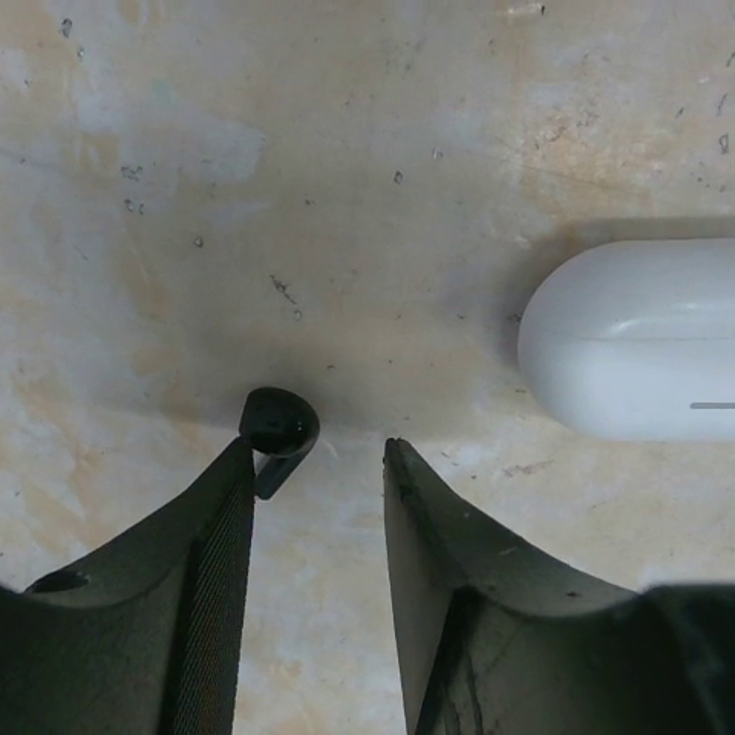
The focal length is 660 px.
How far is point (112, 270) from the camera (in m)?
0.14
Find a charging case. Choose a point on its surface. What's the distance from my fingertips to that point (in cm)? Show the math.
Where the fingertips would meet: pixel (320, 453), depth ~ 14.9 cm
Charging case: pixel (699, 340), depth ~ 11.5 cm
Ahead = object depth - fingertip depth = 11.5 - 14.9 = -3.4 cm
Right of the fingertips ~ 6.7 cm
Down from the fingertips ~ -2.4 cm
Distance = sqrt(ahead**2 + right**2 + down**2) = sqrt((-3.4)**2 + 6.7**2 + (-2.4)**2) = 7.9 cm
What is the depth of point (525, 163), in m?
0.13
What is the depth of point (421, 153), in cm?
12.9
